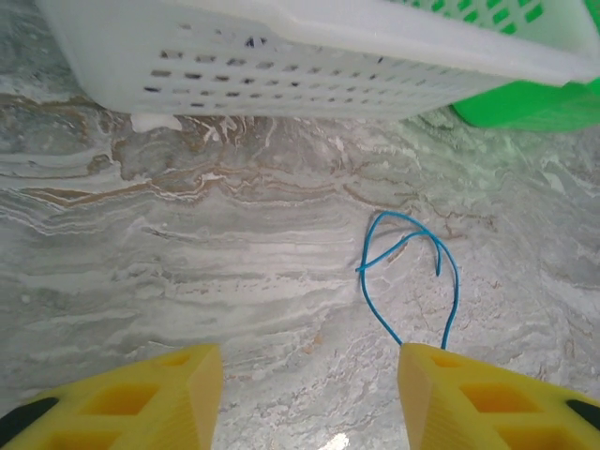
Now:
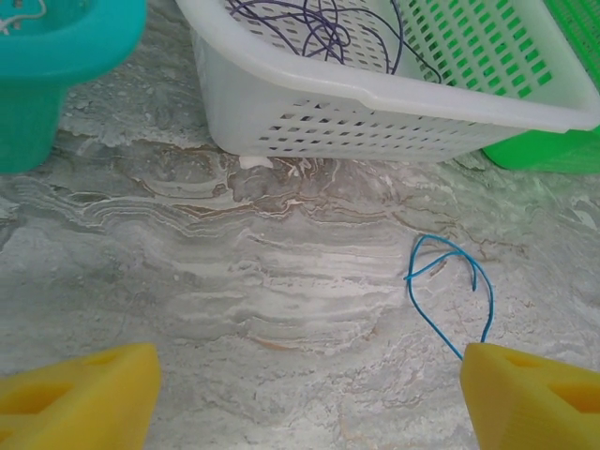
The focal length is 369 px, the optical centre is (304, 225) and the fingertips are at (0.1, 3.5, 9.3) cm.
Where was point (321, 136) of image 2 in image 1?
[238, 86]
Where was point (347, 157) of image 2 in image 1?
[285, 115]
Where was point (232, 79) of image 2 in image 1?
out of view
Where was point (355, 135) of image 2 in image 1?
[288, 85]
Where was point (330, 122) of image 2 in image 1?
[245, 65]
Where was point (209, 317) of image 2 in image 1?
[80, 351]
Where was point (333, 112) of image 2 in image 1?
[243, 49]
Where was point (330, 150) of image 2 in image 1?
[258, 105]
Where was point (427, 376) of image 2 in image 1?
[381, 386]
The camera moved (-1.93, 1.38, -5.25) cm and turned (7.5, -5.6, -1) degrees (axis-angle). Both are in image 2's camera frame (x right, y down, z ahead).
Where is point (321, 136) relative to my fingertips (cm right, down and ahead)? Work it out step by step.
Match in image 1: (238, 86)
Lens distortion: small
Corrected for the turn = (238, 86) rotated by (-7.5, 5.6, 1) degrees = (278, 139)
Disparity in x = 278 - 321 = -43 px
Pixels from centre = 278 - 304 = -26 px
Depth = (focal length × move right - pixels from centre × move ahead) / disparity = (369 × (-1.93) - (-26) × (-5.25)) / (-43) = (-712.17 - 136.5) / (-43) = -848.67 / (-43) = 19.7 cm
Right of the camera = (x - centre x) × depth / focal length = (321 - 304) × 19.7 / 369 = 0.9 cm
Down from the camera = (y - centre y) × depth / focal length = (136 - 225) × 19.7 / 369 = -4.8 cm
Offset = (right, down, depth) - fingertips = (0.9, -4.8, 19.7) - (0.1, 3.5, 9.3) = (0.8, -8.3, 10.4) cm
Between the fingers? no
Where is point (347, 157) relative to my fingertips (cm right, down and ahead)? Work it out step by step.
Match in image 1: (285, 115)
Lens distortion: small
Corrected for the turn = (285, 115) rotated by (-7.5, 5.6, 1) degrees = (323, 166)
Disparity in x = 323 - 347 = -24 px
Pixels from centre = 323 - 304 = 19 px
Depth = (focal length × move right - pixels from centre × move ahead) / disparity = (369 × (-1.93) - 19 × (-5.25)) / (-24) = (-712.17 - (-99.75)) / (-24) = -612.42 / (-24) = 25.5 cm
Right of the camera = (x - centre x) × depth / focal length = (347 - 304) × 25.5 / 369 = 3.0 cm
Down from the camera = (y - centre y) × depth / focal length = (157 - 225) × 25.5 / 369 = -4.7 cm
Offset = (right, down, depth) - fingertips = (3.0, -4.7, 25.5) - (0.1, 3.5, 9.3) = (2.9, -8.2, 16.2) cm
Between the fingers? no
